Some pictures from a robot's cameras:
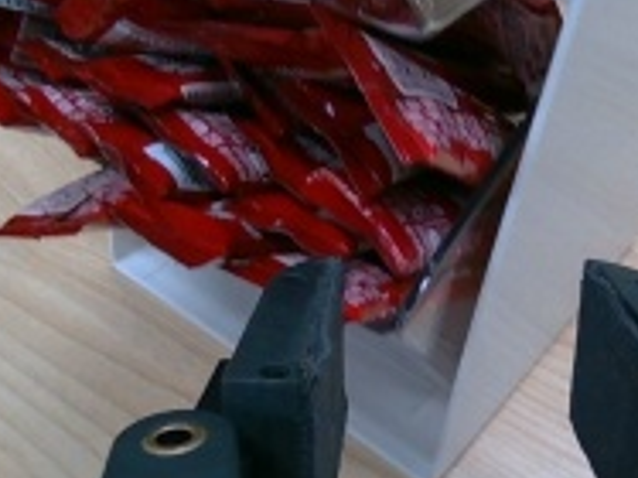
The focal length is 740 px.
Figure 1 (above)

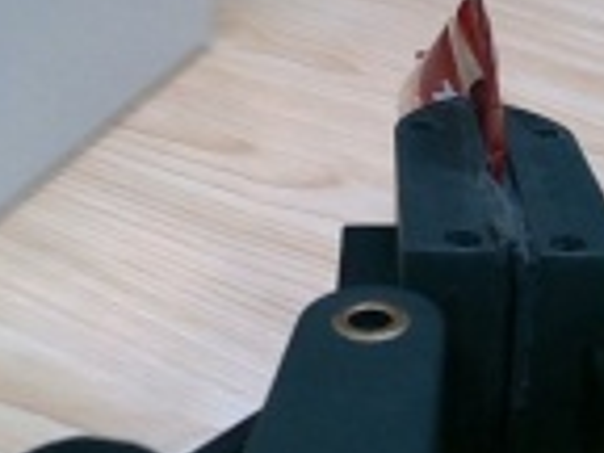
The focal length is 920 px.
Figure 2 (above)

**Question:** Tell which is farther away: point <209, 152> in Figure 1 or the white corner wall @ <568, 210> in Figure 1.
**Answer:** The white corner wall @ <568, 210> in Figure 1

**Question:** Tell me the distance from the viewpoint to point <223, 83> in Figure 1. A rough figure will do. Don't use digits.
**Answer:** Sixteen centimetres

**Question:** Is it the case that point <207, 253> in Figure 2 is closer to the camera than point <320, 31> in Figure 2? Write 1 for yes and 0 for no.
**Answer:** 1

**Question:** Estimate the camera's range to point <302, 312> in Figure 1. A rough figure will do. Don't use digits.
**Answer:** Nine centimetres

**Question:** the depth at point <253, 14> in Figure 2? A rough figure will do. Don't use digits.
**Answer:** Thirty-six centimetres

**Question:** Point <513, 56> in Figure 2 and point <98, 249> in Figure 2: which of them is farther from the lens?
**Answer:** Point <513, 56> in Figure 2

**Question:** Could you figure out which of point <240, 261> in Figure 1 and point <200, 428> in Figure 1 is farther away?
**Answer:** Point <240, 261> in Figure 1

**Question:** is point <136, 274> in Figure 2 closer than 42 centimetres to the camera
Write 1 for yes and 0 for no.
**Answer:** 1

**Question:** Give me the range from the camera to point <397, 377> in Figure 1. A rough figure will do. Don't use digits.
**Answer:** Twenty-two centimetres

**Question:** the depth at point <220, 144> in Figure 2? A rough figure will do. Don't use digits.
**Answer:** Thirty-one centimetres

